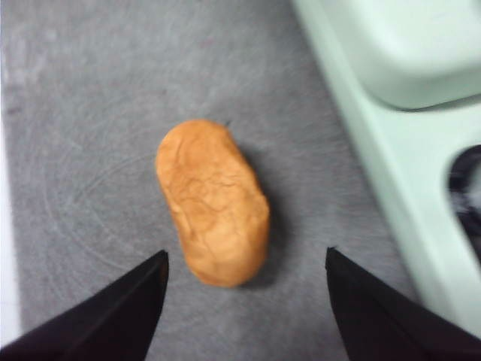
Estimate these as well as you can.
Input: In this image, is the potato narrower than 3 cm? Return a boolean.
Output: false
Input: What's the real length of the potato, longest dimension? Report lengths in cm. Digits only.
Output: 9.0
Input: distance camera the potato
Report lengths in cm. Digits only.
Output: 16.6
